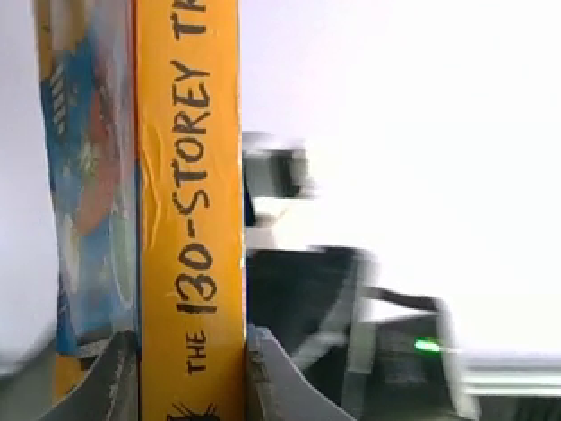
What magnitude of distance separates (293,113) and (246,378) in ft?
1.89

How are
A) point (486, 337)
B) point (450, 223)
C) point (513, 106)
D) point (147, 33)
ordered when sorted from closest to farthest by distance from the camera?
1. point (147, 33)
2. point (513, 106)
3. point (450, 223)
4. point (486, 337)

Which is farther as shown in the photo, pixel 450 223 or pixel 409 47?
pixel 450 223

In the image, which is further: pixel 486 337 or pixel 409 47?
pixel 486 337

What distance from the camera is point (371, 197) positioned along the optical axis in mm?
743

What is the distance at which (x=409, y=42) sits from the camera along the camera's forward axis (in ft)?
2.15

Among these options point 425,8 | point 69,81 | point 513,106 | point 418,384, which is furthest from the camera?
point 513,106

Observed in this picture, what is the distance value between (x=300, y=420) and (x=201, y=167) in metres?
0.05

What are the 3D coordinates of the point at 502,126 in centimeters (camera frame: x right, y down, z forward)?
(21.4, -8.1, 70.5)

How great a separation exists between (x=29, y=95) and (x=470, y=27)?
0.41 metres

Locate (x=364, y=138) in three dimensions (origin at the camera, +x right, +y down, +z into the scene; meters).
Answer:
(0.082, -0.070, 0.705)

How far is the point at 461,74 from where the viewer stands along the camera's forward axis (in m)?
0.67

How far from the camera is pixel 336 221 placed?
75.6cm

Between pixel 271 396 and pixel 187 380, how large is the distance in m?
0.03

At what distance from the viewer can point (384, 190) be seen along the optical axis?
738 millimetres

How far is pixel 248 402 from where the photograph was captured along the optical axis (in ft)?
0.38

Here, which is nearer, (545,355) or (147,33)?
(147,33)

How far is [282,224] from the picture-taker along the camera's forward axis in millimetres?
343

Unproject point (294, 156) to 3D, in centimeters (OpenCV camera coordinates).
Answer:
(0.6, -2.6, 34.1)

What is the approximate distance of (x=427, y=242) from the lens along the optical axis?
2.546ft

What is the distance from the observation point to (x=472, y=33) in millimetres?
653

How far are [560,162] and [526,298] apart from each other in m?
0.18

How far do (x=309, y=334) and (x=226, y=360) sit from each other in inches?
5.58
